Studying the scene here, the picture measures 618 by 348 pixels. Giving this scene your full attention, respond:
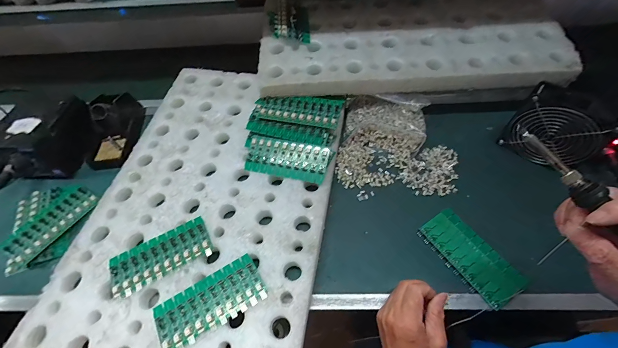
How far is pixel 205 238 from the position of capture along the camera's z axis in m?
0.421

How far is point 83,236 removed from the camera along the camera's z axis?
1.443ft

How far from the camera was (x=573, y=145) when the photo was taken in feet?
1.453

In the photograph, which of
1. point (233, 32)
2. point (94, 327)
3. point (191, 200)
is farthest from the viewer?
point (233, 32)

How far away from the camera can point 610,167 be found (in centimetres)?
47.2

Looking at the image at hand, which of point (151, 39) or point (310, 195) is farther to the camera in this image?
point (151, 39)

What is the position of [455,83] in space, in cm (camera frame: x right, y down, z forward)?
(25.7, -15.9, 50.1)

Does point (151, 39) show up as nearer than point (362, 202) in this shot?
No

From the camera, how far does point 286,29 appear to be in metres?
0.522

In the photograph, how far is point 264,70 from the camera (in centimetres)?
51.5

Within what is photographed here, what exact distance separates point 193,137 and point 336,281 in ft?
1.193

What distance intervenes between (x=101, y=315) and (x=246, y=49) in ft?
2.086

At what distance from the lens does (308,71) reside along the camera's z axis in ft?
1.671

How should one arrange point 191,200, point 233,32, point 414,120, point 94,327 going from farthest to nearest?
1. point 233,32
2. point 414,120
3. point 191,200
4. point 94,327

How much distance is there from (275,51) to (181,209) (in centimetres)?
33.3

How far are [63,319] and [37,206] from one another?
23.4 centimetres

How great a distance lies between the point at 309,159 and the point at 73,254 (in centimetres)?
38.3

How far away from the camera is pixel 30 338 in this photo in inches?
14.34

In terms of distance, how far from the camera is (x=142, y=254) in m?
0.413

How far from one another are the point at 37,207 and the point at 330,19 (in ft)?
2.090

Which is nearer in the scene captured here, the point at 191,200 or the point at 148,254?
the point at 148,254

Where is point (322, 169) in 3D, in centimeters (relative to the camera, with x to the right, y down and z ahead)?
(2.3, -0.7, 46.1)

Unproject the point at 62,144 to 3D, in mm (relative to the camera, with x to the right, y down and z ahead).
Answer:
(-436, -53, 503)
